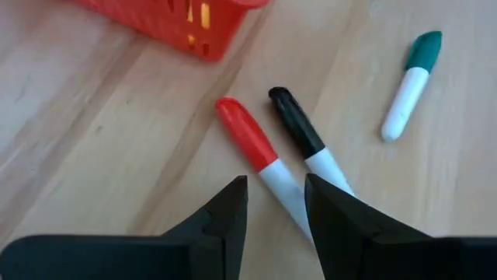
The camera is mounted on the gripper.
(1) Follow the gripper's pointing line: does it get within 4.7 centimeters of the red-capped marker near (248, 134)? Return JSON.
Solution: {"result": true}
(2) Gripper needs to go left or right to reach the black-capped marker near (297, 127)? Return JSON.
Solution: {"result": "right"}
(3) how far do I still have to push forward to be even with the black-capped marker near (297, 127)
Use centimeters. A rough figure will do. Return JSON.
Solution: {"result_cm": 2}
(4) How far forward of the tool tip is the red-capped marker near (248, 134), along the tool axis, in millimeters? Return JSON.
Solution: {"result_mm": 15}
